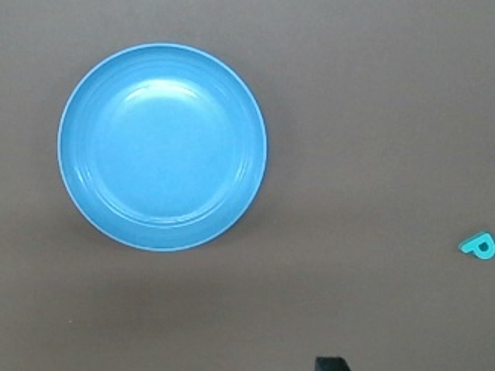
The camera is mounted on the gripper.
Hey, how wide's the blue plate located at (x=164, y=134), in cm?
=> 19.6 cm
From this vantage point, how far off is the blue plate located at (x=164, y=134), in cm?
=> 57.3 cm
